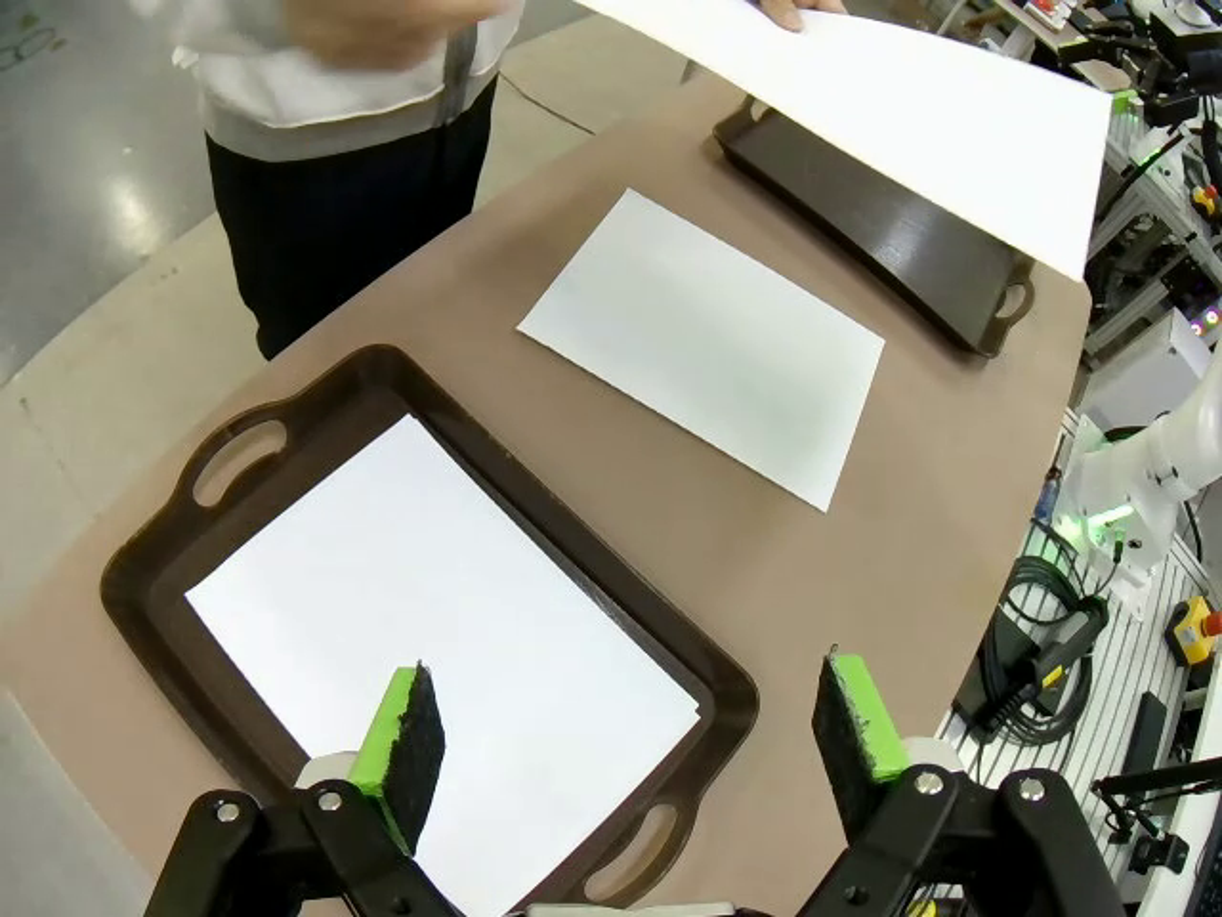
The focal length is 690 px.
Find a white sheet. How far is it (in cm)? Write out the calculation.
Position in the image: (659, 310)
Edges: (573, 257), (856, 426)
Apparent size = sqrt((856 - 573)**2 + (426 - 257)**2) = 330 px
True size ~ 29.8 cm
Depth = focal length * true size / apparent size = 690 * 29.8 / 330 = 62.3 cm
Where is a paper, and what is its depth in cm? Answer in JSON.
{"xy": [392, 568], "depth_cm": 45.3}
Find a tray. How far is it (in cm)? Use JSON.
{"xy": [375, 386], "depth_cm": 49.6}
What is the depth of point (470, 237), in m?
0.575
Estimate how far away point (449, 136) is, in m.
0.589
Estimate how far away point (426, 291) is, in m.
0.543
